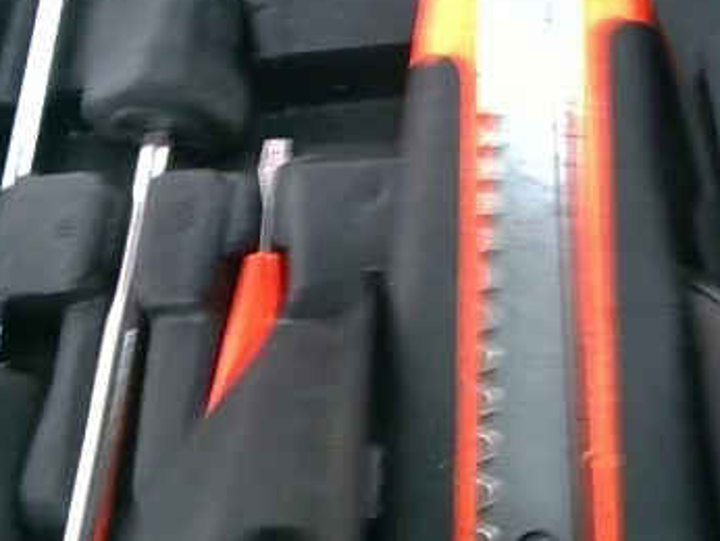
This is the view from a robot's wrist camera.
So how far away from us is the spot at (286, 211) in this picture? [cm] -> 11.2 centimeters
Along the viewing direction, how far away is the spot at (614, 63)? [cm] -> 9.1 centimeters
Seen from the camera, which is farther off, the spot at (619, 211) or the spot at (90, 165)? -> the spot at (90, 165)
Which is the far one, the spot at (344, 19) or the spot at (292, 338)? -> the spot at (344, 19)
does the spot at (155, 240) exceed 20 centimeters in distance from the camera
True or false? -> false
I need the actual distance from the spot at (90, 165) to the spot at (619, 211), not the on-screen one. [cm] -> 8.4 centimeters
